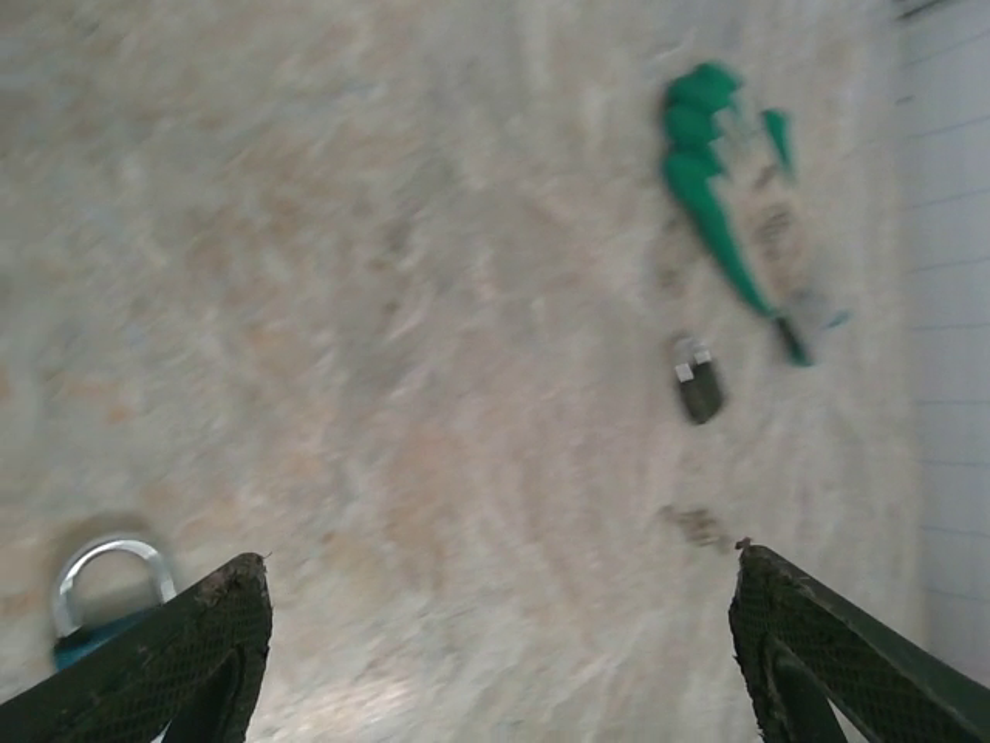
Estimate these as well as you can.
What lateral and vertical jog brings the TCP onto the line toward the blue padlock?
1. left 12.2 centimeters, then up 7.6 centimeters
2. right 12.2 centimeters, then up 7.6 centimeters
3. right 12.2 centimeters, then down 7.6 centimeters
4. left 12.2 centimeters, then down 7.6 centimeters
4
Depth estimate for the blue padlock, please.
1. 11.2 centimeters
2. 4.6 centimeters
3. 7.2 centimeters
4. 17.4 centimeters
4
